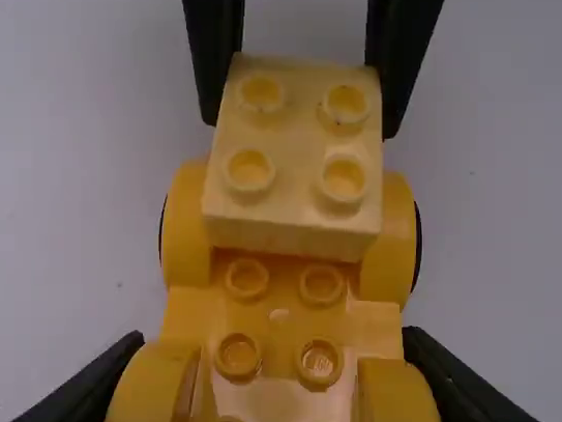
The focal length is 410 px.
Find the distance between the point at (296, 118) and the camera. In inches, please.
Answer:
3.1
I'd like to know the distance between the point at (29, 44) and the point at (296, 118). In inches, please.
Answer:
5.9
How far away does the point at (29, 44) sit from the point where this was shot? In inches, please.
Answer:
6.5
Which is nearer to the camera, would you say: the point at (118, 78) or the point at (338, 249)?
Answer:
point at (338, 249)
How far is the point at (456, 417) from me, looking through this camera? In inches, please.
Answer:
2.3
